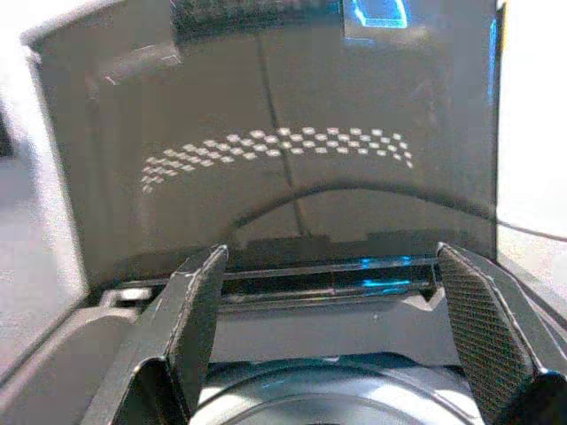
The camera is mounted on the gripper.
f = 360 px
Prompt: What distance separates point (117, 197) from the camera? Reply in plain English.
Response: Looks like 0.346 m.

Prompt: Find the real distance, not the image one, between point (259, 135) and point (362, 65). Reply in plain English.
Response: About 0.108 m.

Prompt: Which is at a greater distance from the camera, point (362, 65) or point (118, 247)? Reply in plain English.
Response: Point (118, 247) lies farther out.

Prompt: Tell me how far into the scene point (172, 390) sits, measured from the camera. Reply in plain English.
Response: Roughly 0.071 m.

